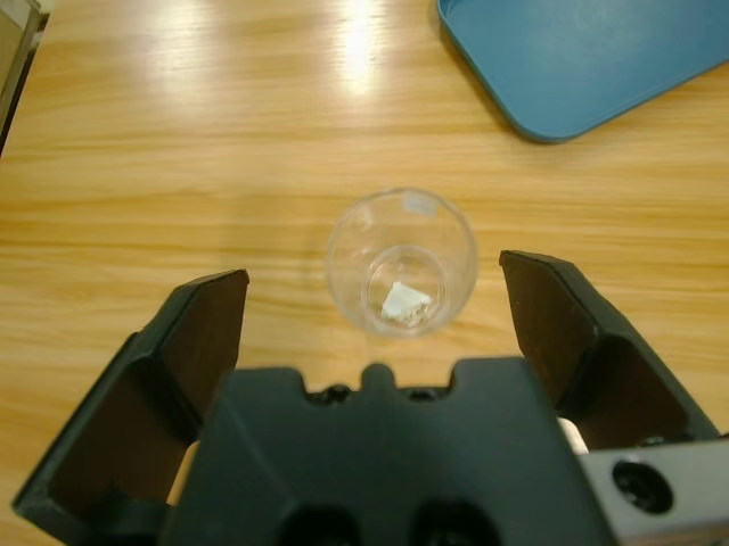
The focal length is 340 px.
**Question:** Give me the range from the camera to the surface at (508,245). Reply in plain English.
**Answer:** The surface at (508,245) sits about 23.3 cm away.

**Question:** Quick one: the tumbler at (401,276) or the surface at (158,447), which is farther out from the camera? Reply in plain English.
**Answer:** The tumbler at (401,276) is more distant.

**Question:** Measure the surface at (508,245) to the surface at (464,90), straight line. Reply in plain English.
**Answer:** Just about 12.8 cm.

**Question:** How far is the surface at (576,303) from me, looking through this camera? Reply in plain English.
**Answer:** 8.0 cm or so.

